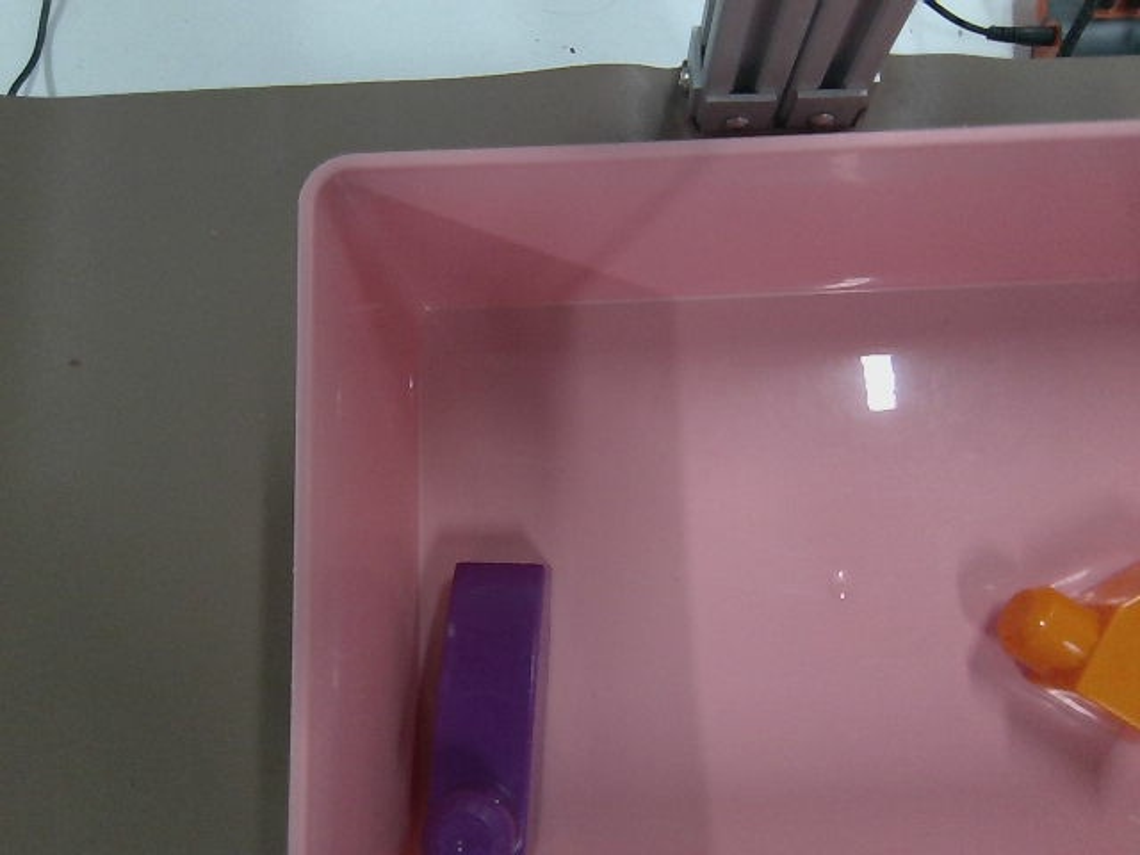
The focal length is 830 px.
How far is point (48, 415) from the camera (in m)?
0.32
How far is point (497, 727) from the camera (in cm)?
25.8
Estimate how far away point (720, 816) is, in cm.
28.5
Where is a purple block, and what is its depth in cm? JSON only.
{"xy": [485, 743], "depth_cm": 25.7}
